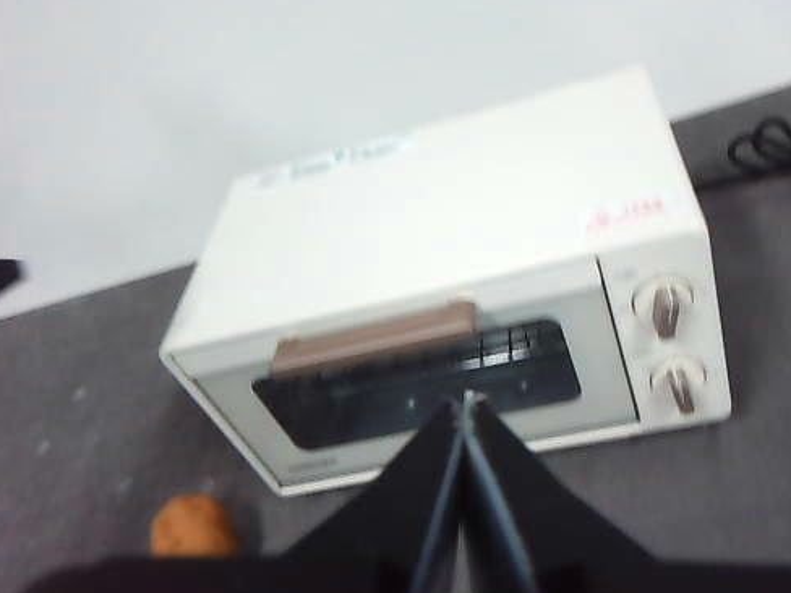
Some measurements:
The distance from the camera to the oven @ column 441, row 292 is 44 centimetres.
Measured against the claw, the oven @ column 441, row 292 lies left.
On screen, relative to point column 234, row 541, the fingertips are higher.
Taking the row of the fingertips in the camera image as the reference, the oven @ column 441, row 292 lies above it.
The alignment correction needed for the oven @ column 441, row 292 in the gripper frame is 2 centimetres left and 10 centimetres down.
